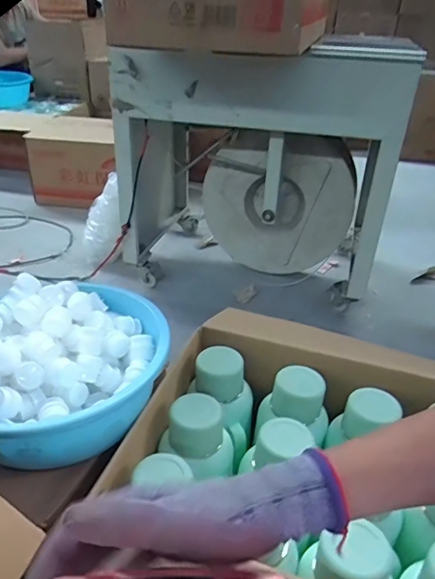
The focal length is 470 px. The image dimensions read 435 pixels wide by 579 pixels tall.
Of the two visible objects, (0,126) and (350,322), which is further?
(0,126)

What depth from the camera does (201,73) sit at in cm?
114.6

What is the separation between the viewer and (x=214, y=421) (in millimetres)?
718

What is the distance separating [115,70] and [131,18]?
283mm

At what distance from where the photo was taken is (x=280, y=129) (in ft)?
4.025

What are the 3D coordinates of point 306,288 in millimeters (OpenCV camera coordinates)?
(316, -4, 1668)

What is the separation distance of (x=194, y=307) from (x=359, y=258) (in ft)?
1.817

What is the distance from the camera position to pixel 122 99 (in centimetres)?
125.2

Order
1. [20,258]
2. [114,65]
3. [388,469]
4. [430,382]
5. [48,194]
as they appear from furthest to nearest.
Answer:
[48,194]
[20,258]
[114,65]
[430,382]
[388,469]

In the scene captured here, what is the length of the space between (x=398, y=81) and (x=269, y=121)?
0.343m

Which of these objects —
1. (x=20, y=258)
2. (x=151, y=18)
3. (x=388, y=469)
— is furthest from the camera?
(x=20, y=258)

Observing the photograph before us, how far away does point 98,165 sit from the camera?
1.918 m

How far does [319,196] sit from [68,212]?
1.179 metres

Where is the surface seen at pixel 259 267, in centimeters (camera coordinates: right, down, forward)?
(14.6, -7.4, 163.4)

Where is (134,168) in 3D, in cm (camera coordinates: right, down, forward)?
(-24.3, -35.3, 138.1)

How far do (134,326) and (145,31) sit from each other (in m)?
0.595

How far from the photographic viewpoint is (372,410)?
0.750 meters

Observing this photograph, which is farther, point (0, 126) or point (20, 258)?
point (0, 126)

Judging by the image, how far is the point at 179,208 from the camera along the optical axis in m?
1.922

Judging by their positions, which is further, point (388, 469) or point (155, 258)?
point (155, 258)

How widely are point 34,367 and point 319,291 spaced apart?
1.115 meters

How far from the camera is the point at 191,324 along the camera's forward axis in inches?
62.47

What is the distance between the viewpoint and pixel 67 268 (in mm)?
1656
